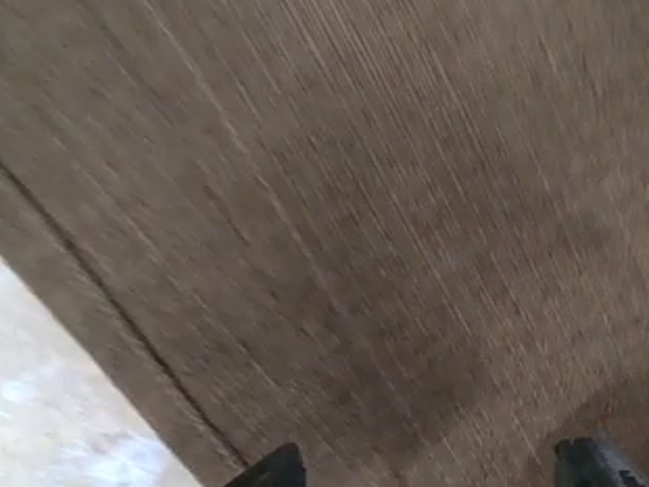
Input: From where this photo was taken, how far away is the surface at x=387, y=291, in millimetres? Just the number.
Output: 159
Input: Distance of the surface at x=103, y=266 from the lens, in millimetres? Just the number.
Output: 157
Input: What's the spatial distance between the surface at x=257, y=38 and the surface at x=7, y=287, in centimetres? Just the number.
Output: 5.9
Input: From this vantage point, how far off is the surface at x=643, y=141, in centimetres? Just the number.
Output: 15.1
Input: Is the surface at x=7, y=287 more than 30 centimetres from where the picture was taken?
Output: No.
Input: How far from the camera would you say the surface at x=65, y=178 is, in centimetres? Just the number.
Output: 15.1
